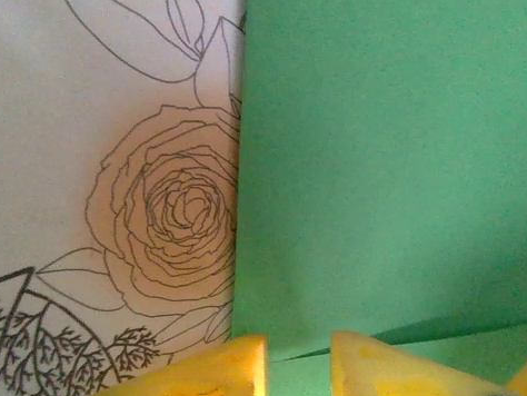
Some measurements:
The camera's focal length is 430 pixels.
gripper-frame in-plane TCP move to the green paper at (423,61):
right 3.1 centimeters; up 5.5 centimeters
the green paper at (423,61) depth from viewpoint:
10.8 centimeters
